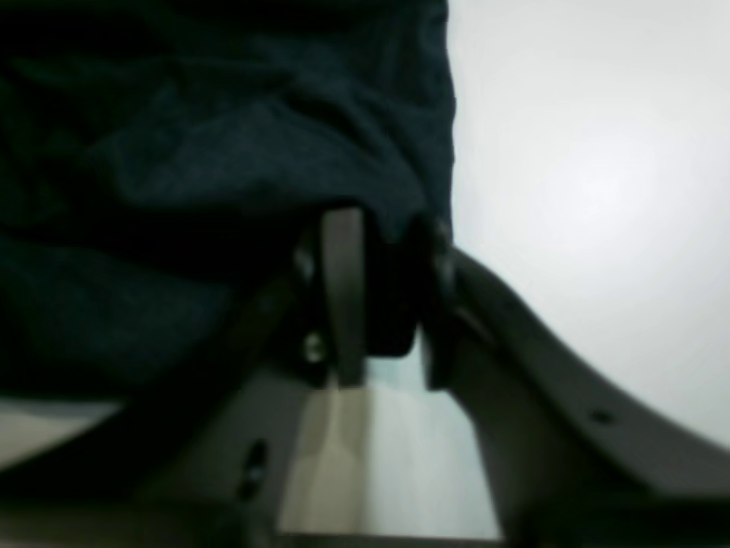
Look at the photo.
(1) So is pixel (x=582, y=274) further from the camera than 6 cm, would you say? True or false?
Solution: True.
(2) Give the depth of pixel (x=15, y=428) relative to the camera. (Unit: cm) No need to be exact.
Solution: 13 cm.
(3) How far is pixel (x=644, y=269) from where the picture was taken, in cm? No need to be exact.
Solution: 14 cm.
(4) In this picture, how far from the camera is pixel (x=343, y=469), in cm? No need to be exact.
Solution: 13 cm.
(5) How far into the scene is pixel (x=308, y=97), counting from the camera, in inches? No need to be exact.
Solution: 5 in.
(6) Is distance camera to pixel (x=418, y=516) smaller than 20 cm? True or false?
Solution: True.
